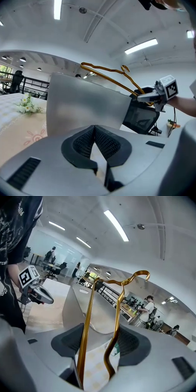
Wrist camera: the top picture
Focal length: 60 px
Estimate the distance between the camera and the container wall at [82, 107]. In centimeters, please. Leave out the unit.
17.7

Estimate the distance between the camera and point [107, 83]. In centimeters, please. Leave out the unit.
482.9

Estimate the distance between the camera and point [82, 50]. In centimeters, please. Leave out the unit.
245.0

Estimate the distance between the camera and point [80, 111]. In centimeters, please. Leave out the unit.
17.7

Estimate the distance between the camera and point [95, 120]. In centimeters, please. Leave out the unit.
20.7

